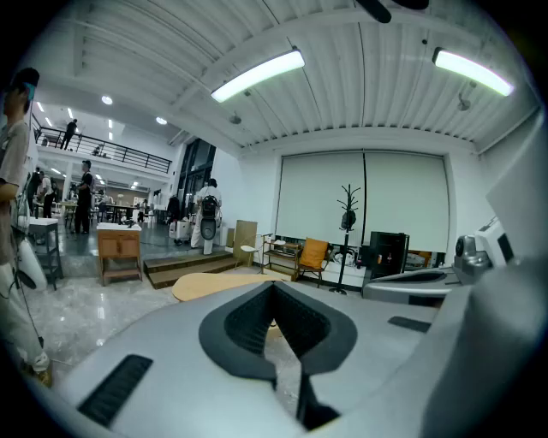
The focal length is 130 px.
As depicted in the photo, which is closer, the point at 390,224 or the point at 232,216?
the point at 390,224

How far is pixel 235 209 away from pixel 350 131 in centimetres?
303.6

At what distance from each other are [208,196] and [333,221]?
246.4 centimetres

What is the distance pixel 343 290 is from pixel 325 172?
7.367ft

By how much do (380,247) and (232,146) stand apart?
368.0 centimetres

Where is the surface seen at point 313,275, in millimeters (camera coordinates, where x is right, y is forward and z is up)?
(747, 2205, -1057)

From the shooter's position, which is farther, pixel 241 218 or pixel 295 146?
pixel 241 218

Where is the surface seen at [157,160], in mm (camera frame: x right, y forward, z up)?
(-4730, 4033, 2394)

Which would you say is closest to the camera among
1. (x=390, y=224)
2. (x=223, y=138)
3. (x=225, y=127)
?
(x=390, y=224)

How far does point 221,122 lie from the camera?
2168mm

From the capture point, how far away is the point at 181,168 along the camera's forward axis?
4322mm

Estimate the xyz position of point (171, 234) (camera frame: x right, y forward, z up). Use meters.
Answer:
(-2.779, 3.023, -0.453)

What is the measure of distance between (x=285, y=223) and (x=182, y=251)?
7.194ft

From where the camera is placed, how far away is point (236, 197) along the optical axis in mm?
3234

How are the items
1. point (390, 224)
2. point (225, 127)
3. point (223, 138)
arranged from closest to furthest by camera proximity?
1. point (390, 224)
2. point (225, 127)
3. point (223, 138)

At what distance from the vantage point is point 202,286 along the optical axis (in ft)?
3.081

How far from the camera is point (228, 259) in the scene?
2.734m

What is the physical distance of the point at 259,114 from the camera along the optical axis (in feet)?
6.346

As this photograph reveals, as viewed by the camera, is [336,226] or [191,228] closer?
[336,226]

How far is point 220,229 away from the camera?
10.453 ft

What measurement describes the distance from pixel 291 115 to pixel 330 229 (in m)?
2.215

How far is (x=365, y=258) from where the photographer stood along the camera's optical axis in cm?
188.9

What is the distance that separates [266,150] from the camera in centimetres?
290.9
